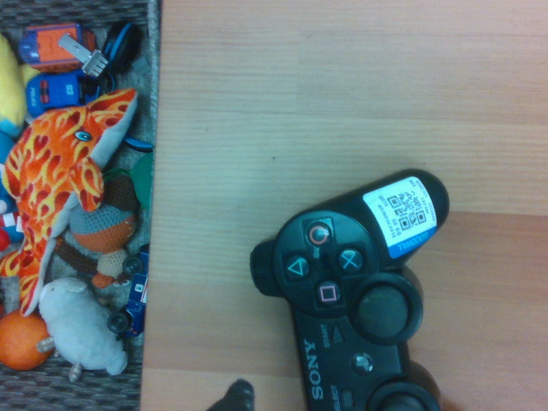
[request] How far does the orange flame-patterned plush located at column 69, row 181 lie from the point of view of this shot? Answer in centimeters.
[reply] approximately 63.3 centimeters
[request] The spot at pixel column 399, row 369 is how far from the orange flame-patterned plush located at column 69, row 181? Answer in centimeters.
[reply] approximately 51.3 centimeters
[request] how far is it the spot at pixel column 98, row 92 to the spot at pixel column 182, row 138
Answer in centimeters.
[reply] approximately 45.7 centimeters
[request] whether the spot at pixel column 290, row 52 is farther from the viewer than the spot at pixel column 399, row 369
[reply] yep
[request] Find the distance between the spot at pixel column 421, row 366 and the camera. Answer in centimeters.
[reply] approximately 24.5 centimeters
